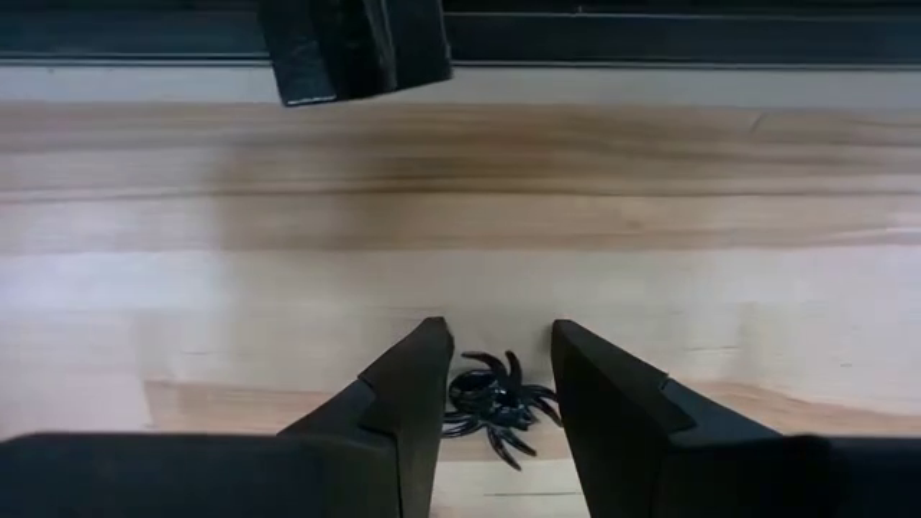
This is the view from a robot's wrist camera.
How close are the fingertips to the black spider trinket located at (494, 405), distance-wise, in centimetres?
about 1.4 centimetres
